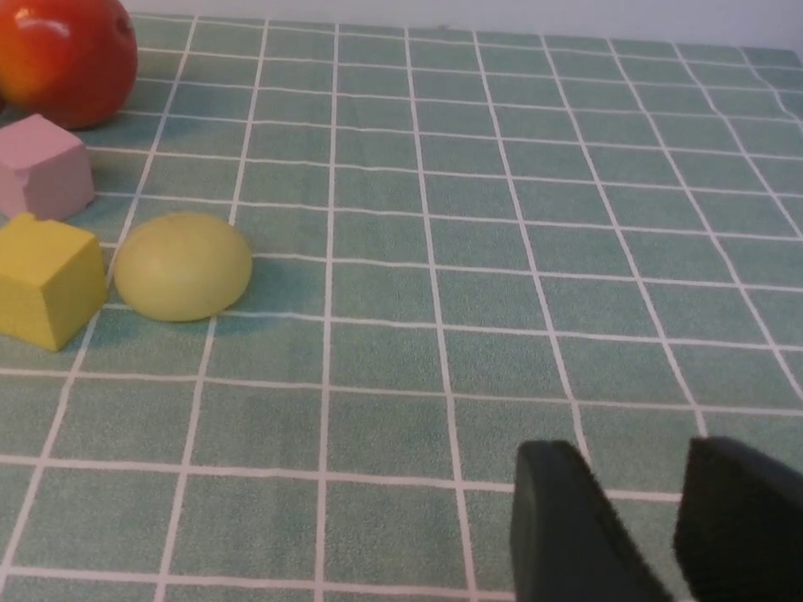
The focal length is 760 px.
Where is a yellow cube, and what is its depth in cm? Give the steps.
Pixel: (36, 268)
Edge pixels: (17, 337), (56, 221)
Span in the image = √((56 - 17)² + (337 - 221)²) = 122 px
Actual span ≈ 4.9 cm
Depth = focal length × actual span / span in the image = 760 × 4.9 / 122 = 30.5 cm
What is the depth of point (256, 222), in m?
0.377
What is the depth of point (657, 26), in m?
0.570
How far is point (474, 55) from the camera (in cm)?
54.0
